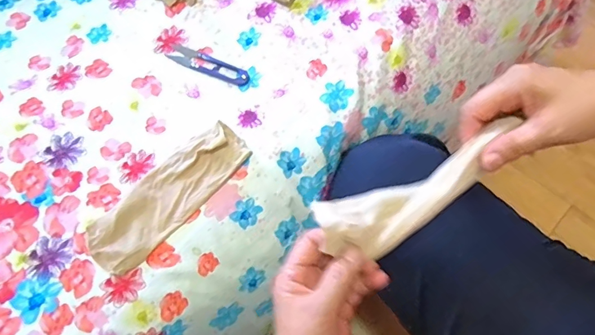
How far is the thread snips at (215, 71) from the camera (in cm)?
49.6
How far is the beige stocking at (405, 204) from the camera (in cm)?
34.1
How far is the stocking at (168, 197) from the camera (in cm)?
43.1
